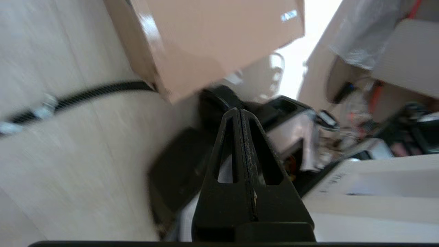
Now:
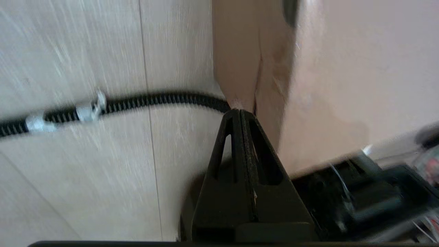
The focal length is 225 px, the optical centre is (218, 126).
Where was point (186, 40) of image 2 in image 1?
[104, 48]
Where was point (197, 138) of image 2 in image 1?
[140, 126]
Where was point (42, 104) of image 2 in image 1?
[3, 111]
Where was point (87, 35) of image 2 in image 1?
[31, 54]
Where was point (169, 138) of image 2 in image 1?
[117, 130]
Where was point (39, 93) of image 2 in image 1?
[1, 103]
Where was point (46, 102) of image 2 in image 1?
[6, 108]
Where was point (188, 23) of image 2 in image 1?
[101, 36]
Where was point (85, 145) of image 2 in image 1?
[47, 146]
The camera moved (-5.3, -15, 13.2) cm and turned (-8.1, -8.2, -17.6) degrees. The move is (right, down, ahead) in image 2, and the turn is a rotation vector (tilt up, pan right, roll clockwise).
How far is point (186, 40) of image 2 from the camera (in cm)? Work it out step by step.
In image 1: (104, 48)
Lens distortion: small
Without the rotation = (104, 48) rotated by (8.1, 8.2, 17.6) degrees = (169, -11)
Parallax in y = -11 - 40 = -51 px
Pixels from centre = -11 - 126 = -137 px
Depth = (focal length * move down - pixels from centre * move ahead) / parallax = (225 * (-15) - (-137) * 13.2) / (-51) = (-3375 - (-1808.4)) / (-51) = -1566.6 / (-51) = 30.7 cm
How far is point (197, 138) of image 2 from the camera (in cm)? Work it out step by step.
In image 1: (140, 126)
Lens distortion: small
Without the rotation = (140, 126) rotated by (8.1, 8.2, 17.6) degrees = (182, 77)
Parallax in y = 77 - 138 = -61 px
Pixels from centre = 77 - 126 = -49 px
Depth = (focal length * move down - pixels from centre * move ahead) / parallax = (225 * (-15) - (-49) * 13.2) / (-61) = (-3375 - (-646.8)) / (-61) = -2728.2 / (-61) = 44.7 cm
